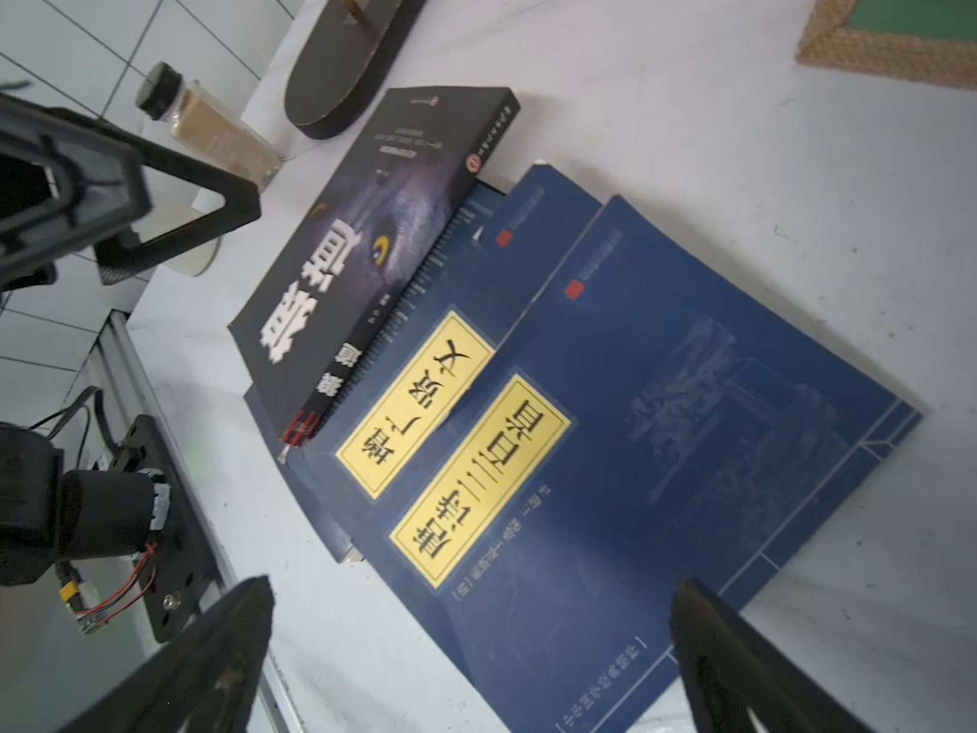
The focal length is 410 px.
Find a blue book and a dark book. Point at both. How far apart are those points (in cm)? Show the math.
Blue book: pixel (655, 441), depth ≈ 15.5 cm
Dark book: pixel (313, 314), depth ≈ 24.8 cm
Offset in the image plane ≈ 17.4 cm
Depth offset = 24.8 - 15.5 = 9.3 cm
Total distance = √(offset in the image plane² + depth offset²) = √(17.4² + 9.3²) = 19.7 cm
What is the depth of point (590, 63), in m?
0.251
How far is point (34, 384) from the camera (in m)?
0.510
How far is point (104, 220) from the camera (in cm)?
9.9
